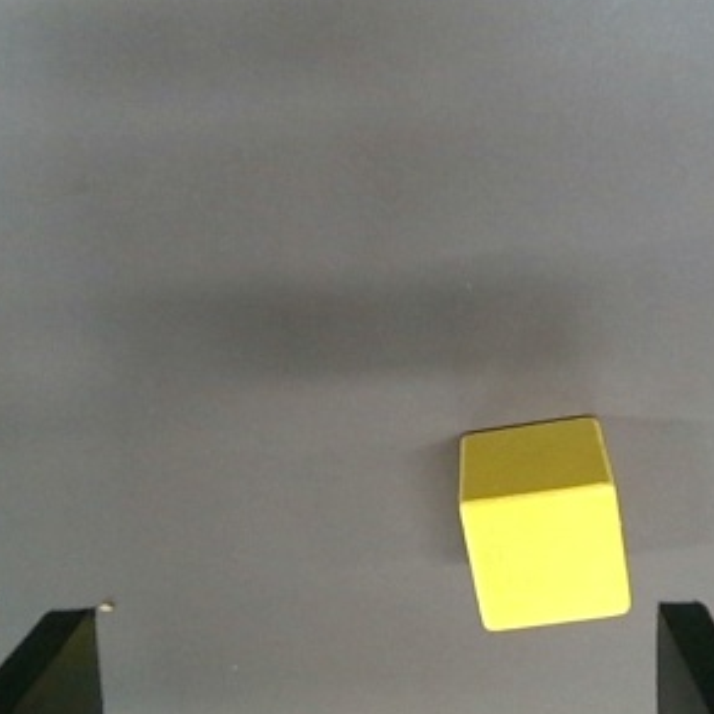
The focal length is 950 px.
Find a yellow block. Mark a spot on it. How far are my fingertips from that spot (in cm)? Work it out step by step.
Where the fingertips would meet: at (378, 622), depth: about 16.4 cm
Yellow block: at (546, 529), depth: about 29.6 cm
Forward = object depth - fingertip depth = 29.6 - 16.4 = 13.2 cm
Right of the fingertips: about 4.4 cm
Down from the fingertips: about 1.9 cm
Straight-line distance = sqrt(forward^2 + right^2 + down^2) = sqrt(13.2^2 + 4.4^2 + 1.9^2) = 14.0 cm
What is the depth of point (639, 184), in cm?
31.0
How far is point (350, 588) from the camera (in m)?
0.363
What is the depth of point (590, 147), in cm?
30.7
